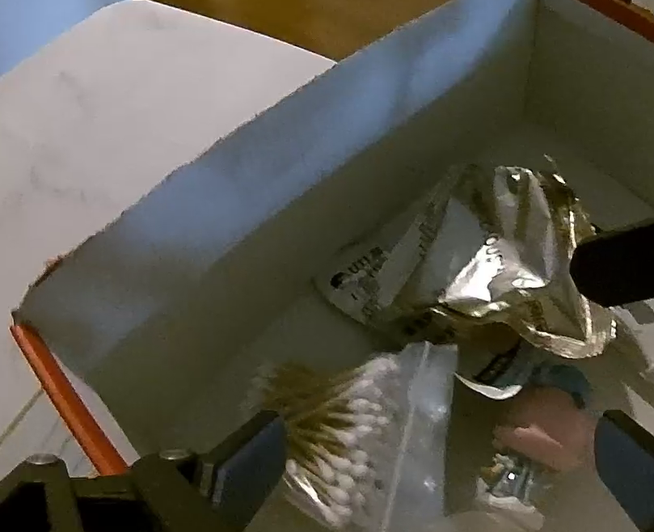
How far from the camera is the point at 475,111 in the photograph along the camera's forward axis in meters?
0.302

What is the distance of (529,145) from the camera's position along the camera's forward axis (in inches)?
13.08

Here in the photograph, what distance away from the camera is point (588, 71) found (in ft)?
0.899

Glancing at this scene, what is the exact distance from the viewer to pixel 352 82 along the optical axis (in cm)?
23.3

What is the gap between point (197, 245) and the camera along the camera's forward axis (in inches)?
8.94

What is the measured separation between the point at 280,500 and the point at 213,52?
1.053 feet

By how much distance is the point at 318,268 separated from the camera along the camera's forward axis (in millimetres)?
292

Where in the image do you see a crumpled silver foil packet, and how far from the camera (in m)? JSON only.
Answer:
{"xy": [497, 263], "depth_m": 0.229}

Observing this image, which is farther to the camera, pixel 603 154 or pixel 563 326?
pixel 603 154

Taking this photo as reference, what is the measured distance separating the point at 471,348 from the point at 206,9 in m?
1.868

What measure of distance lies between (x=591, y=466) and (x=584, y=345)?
68mm

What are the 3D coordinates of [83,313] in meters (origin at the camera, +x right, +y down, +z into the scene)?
(-0.087, 0.016, 0.202)

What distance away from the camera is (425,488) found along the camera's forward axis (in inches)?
8.04

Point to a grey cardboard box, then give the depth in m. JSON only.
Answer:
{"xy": [287, 191], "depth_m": 0.244}

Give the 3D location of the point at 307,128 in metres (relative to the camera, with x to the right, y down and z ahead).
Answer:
(-0.008, -0.053, 0.233)

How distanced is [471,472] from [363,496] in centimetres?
5.1

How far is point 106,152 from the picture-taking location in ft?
1.250

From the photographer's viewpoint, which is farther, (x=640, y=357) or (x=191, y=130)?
(x=191, y=130)

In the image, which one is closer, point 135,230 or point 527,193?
point 135,230
